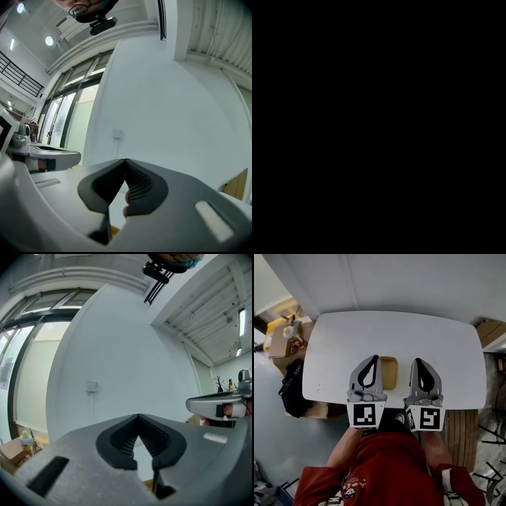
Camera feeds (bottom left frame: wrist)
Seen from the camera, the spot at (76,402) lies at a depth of 499 mm.
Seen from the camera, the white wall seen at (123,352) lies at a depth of 748 mm.
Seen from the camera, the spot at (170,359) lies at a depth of 1042 mm.
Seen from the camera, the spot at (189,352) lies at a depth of 1473 mm.
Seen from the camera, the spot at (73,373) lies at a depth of 539 mm.
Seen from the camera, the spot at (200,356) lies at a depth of 2059 mm.
